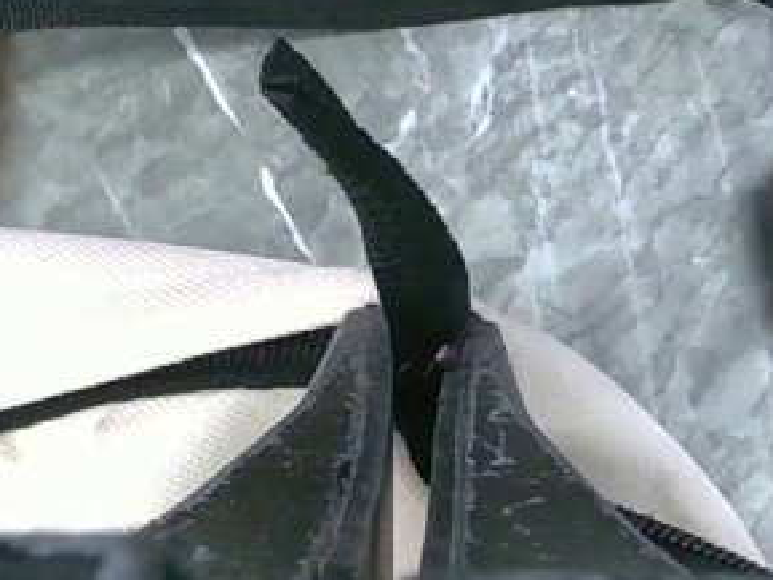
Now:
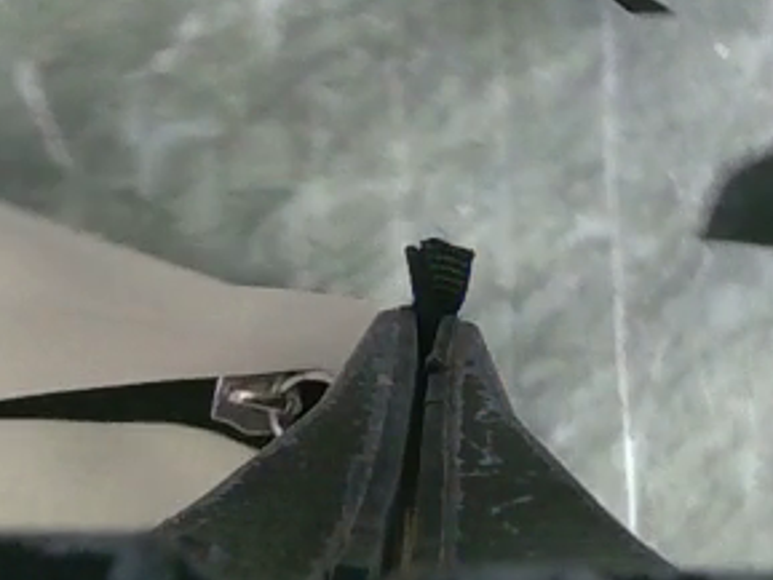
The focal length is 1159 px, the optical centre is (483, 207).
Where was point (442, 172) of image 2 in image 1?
[672, 226]
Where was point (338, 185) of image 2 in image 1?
[567, 249]
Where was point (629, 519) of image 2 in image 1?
out of view
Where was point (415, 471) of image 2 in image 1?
on the gripper
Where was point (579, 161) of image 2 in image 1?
out of view
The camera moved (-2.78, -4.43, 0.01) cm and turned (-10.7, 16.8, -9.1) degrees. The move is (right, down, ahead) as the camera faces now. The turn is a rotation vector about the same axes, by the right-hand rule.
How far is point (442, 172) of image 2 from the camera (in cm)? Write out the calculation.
Match in image 1: (672, 226)
Lens distortion: small
With the camera's turn undone = (672, 226) rotated by (10.7, -16.8, 9.1) degrees = (342, 10)
Disparity in y = 10 − 172 = -162 px
Pixels from centre = 10 − 207 = -197 px
Depth = (focal length × move down − pixels from centre × move ahead) / disparity = (1159 × (-4.43) − (-197) × 0.01) / (-162) = (-5134.37 − (-1.97)) / (-162) = -5132.4 / (-162) = 31.7 cm
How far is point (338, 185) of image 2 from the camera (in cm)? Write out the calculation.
Match in image 1: (567, 249)
Lens distortion: small
With the camera's turn undone = (567, 249) rotated by (10.7, -16.8, 9.1) degrees = (232, 14)
Disparity in y = 14 − 185 = -171 px
Pixels from centre = 14 − 207 = -193 px
Depth = (focal length × move down − pixels from centre × move ahead) / disparity = (1159 × (-4.43) − (-193) × 0.01) / (-171) = (-5134.37 − (-1.93)) / (-171) = -5132.44 / (-171) = 30.0 cm
